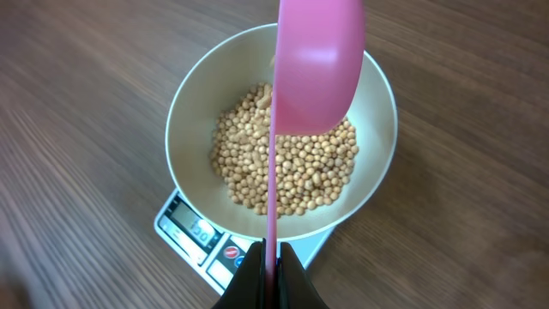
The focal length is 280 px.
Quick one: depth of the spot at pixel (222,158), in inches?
Somewhere near 9.8 inches.
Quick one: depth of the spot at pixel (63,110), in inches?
Approximately 15.2 inches.
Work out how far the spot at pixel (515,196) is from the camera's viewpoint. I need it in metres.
It's roughly 0.243 metres from the lens.
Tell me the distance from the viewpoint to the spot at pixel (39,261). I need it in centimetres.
I'd estimate 32.3 centimetres.
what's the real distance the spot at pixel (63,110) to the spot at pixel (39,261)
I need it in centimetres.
Somewhere around 19.8 centimetres.
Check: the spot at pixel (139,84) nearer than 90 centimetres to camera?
yes
